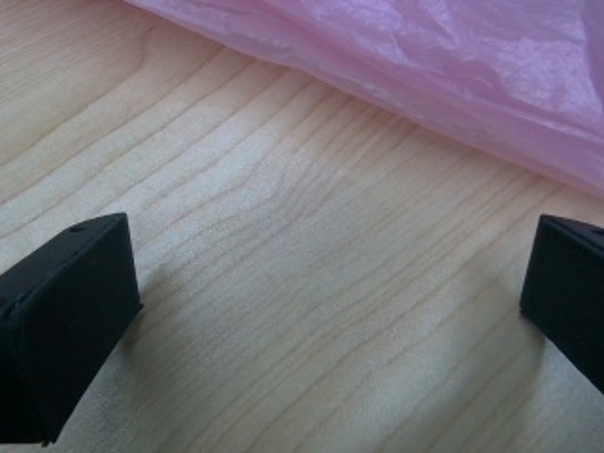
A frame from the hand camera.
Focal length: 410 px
1. Going by depth from the camera, is the spot at (455, 140) the nearer one relative to the spot at (318, 342)? Reply YES or NO.
NO
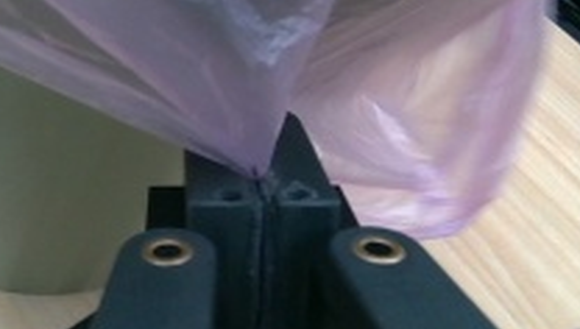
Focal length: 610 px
2. Going by depth from the camera, is the spot at (559, 18) the nearer one relative to the spot at (291, 257)? Reply YES or NO.
NO
